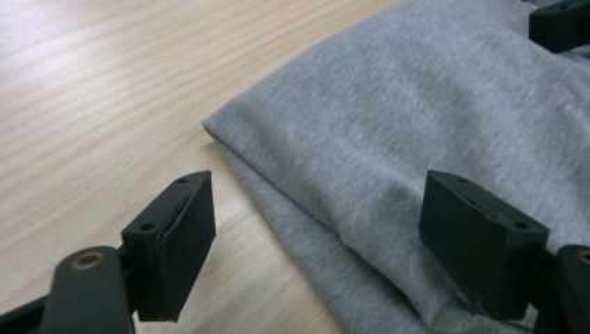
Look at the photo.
What distance separates the garment at (x=388, y=131) from the camera? Roughly is fine. Write numbers in words.
thirteen centimetres
Depth reading at the surface at (x=41, y=166)? Roughly is fine. Write numbers in words.
twelve centimetres
The surface at (x=504, y=57) — depth? Roughly is fine. Write numbers in words.
sixteen centimetres
i need the depth for the surface at (x=489, y=260)
Roughly is fine. Write numbers in words.
seven centimetres
Depth of the surface at (x=490, y=160) from the viewer? Roughly is fine. Write numbers in words.
twelve centimetres
Measure the straight-line distance from the surface at (x=96, y=135) to the garment at (x=388, y=131). Roughly is fine. Write numbers in words.
thirteen centimetres
